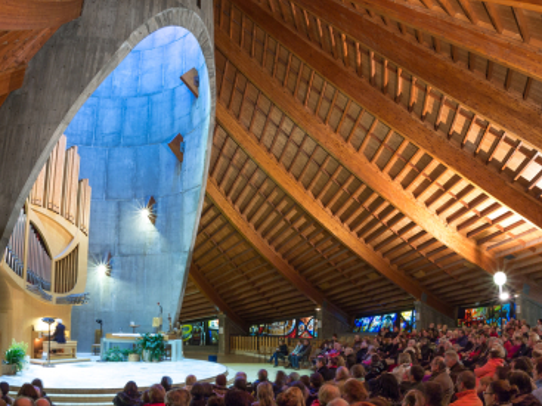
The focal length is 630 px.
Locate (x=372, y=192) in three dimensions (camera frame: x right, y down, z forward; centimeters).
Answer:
(253, -23, 1615)

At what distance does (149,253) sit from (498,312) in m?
10.4

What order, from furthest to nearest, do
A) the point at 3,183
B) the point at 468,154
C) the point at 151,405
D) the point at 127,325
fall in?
the point at 127,325, the point at 468,154, the point at 3,183, the point at 151,405

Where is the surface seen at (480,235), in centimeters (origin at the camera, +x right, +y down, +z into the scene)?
(493, 80, 1523)

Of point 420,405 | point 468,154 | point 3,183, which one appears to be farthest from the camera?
point 468,154

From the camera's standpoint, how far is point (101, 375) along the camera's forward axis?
39.0 ft

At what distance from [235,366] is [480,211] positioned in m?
9.80

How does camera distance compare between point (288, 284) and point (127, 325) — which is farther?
point (288, 284)

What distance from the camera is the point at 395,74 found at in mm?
12249

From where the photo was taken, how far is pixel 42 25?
318 inches

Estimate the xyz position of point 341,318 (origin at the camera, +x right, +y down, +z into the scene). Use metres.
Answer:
(2.56, 4.22, 22.96)

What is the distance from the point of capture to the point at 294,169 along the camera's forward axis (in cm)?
1738

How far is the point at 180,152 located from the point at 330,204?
16.7ft

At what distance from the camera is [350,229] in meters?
17.9

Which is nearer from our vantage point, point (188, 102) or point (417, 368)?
point (417, 368)

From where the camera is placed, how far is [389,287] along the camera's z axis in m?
20.1

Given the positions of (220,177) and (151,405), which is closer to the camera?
(151,405)

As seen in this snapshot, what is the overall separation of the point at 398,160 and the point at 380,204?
199 cm

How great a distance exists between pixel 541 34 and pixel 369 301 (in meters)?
14.4

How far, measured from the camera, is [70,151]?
17016 mm

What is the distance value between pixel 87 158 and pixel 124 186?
1512 mm

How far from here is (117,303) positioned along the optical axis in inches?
748

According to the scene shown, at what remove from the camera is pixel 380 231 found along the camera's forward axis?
682 inches
